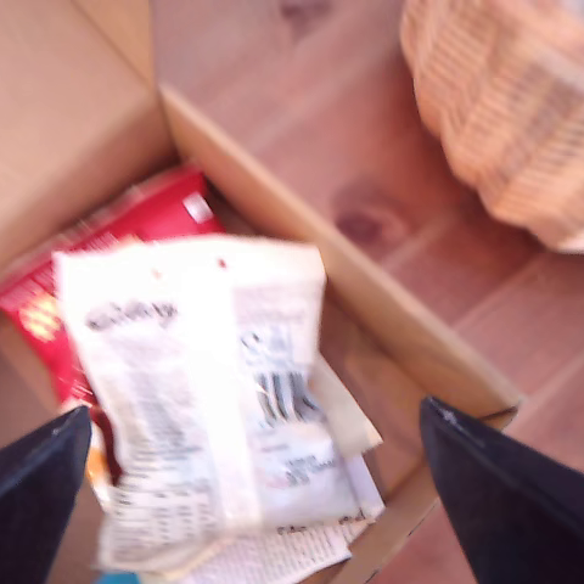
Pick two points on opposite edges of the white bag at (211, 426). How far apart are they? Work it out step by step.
Physical size ~ 12.8 cm
Edges: (184, 240), (227, 535)
Size in the image = sqrt((227 - 184)**2 + (535 - 240)**2) = 298 px
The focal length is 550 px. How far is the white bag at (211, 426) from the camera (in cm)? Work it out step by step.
Distance from the camera = focal length * physical size / size in the image = 550 * 12.8 / 298 = 23.6 cm
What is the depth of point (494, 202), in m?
0.256
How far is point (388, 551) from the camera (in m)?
0.197
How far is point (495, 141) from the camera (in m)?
0.231
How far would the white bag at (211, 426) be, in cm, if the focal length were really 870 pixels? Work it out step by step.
Distance from the camera = focal length * physical size / size in the image = 870 * 12.8 / 298 = 37.4 cm
